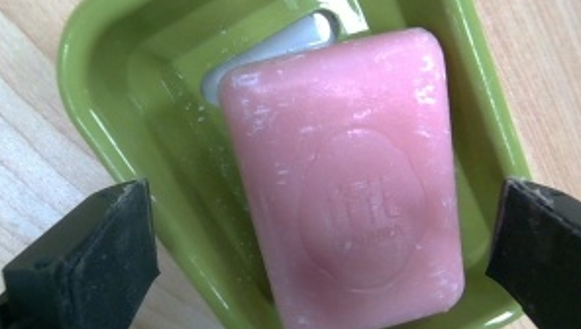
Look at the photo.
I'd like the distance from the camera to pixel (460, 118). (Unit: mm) 112
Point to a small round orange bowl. can't see any small round orange bowl
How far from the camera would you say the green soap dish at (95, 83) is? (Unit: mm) 96
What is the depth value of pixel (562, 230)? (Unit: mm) 72
